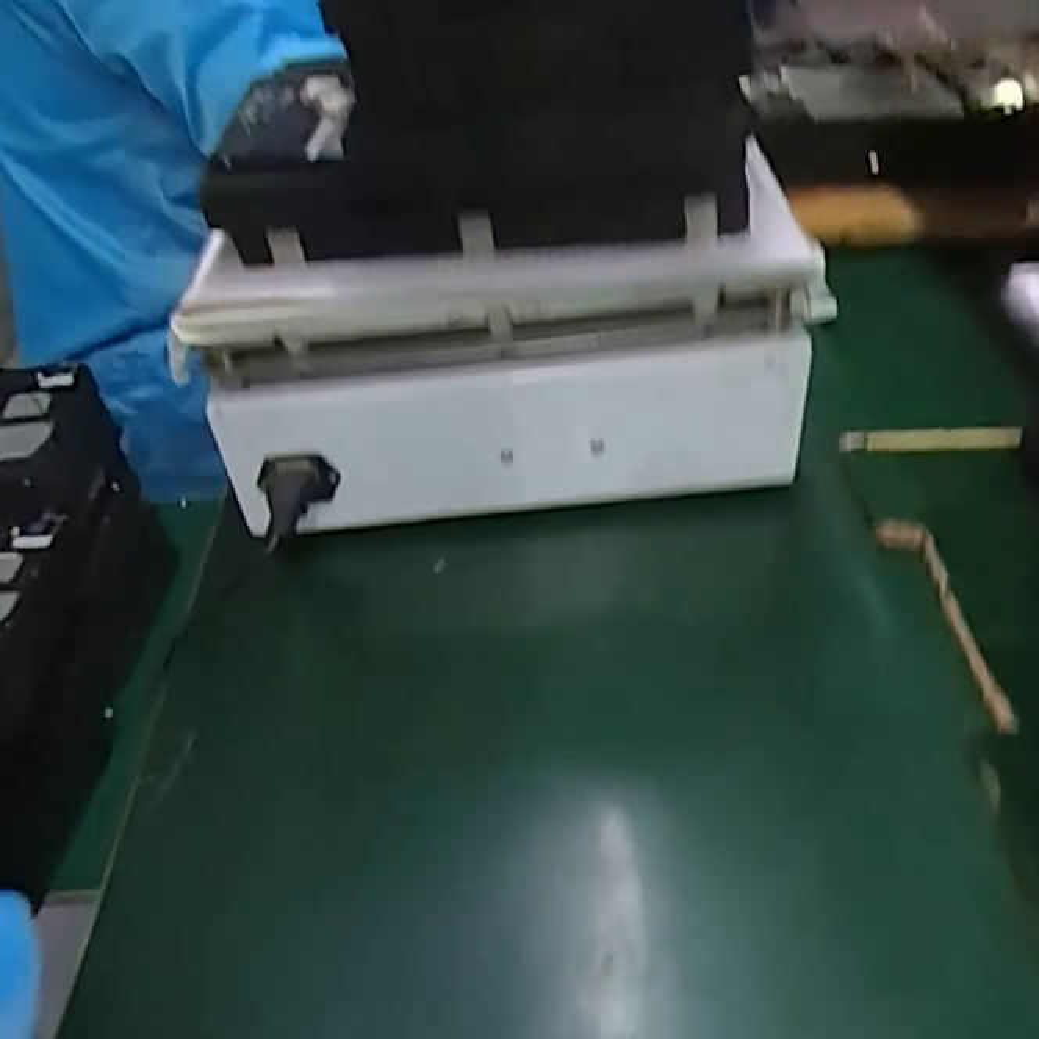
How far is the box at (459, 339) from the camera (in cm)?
47.3
